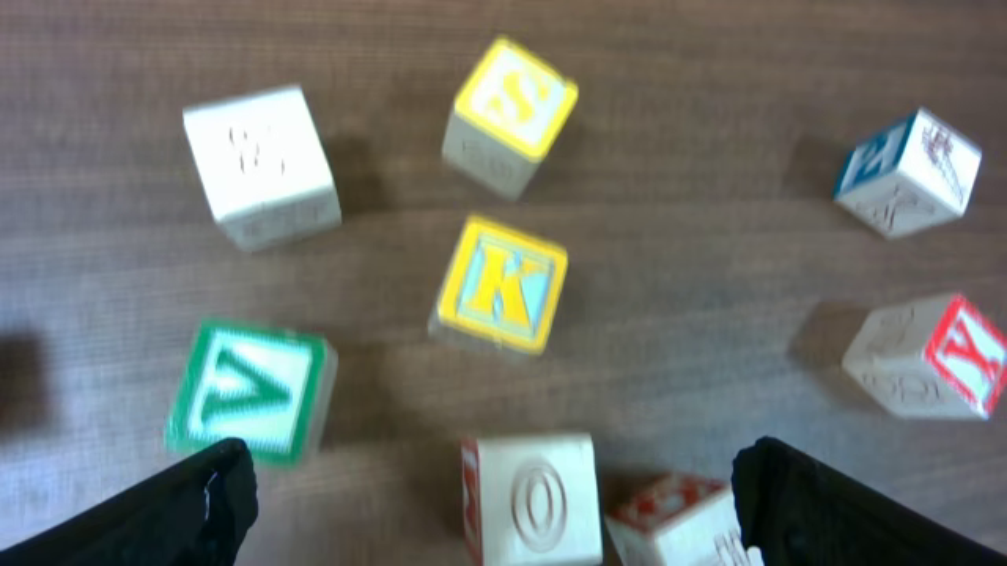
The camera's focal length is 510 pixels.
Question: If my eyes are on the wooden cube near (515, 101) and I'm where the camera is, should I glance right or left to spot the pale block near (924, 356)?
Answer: Right.

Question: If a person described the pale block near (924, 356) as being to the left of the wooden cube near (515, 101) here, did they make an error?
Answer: Yes.

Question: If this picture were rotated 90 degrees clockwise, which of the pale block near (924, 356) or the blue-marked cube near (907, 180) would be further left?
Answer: The pale block.

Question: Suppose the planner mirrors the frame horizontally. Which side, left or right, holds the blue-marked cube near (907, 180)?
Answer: Left.

